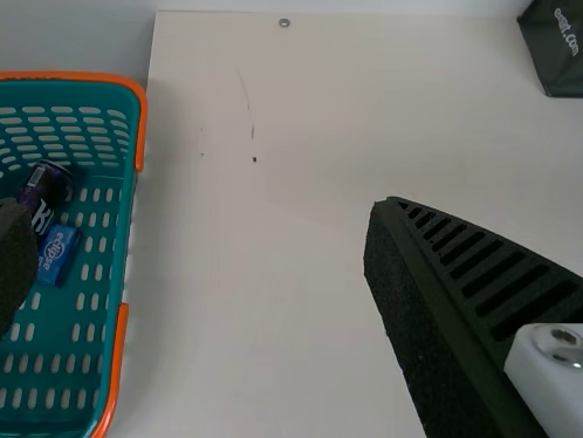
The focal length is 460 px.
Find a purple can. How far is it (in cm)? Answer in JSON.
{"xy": [47, 189], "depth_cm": 58.0}
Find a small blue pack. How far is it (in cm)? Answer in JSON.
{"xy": [60, 243], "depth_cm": 57.7}
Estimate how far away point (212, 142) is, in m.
0.510
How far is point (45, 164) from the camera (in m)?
0.592
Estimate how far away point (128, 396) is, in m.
0.394
